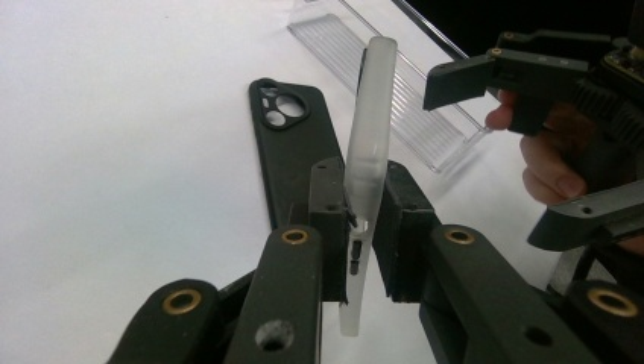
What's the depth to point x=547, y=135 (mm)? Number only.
217
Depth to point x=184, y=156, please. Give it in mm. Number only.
256
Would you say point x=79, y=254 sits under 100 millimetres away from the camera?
No
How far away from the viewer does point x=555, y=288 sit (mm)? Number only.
329
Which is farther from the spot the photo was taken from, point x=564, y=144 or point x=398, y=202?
point x=564, y=144
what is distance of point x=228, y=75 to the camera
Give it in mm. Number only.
318
